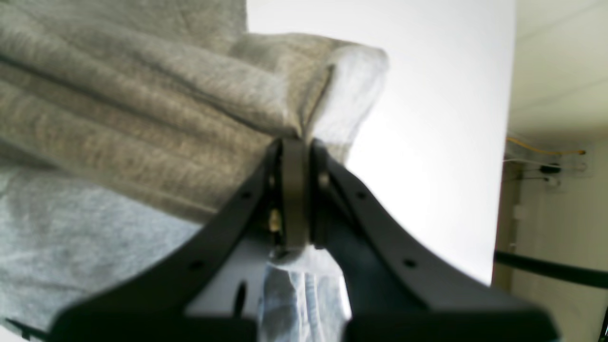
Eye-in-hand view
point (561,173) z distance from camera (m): 1.234
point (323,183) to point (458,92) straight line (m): 0.252
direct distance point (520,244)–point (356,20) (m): 1.541
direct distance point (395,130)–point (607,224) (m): 1.424
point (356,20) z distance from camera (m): 0.241
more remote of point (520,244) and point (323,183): point (520,244)
